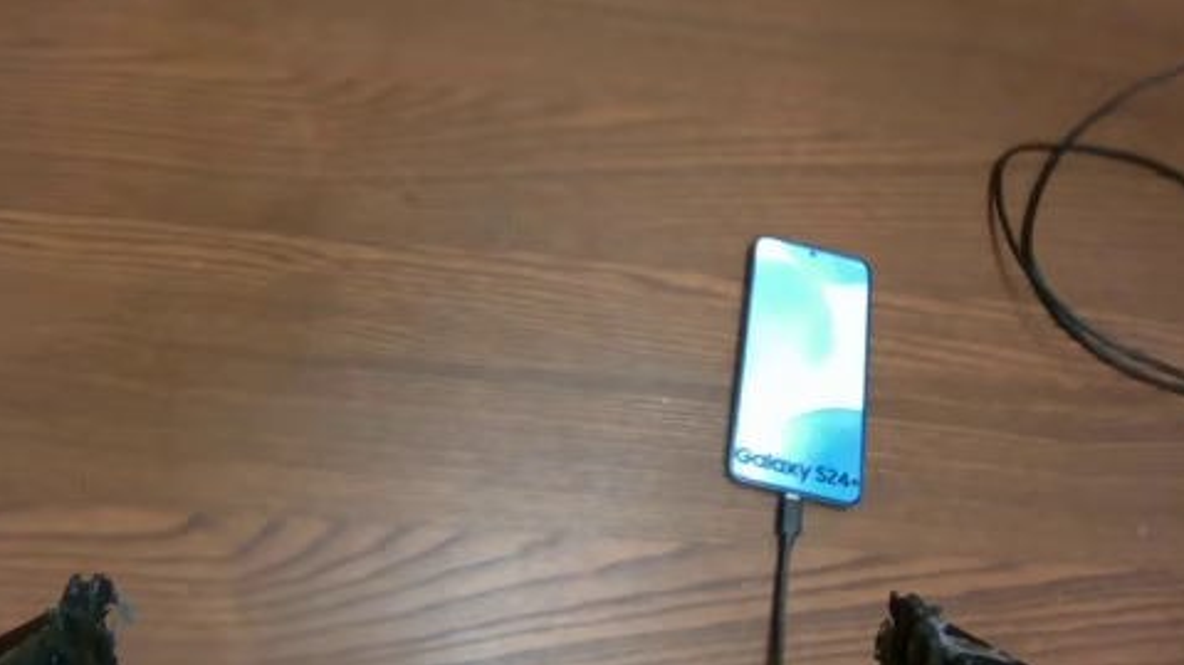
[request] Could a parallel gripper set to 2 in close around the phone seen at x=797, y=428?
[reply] No
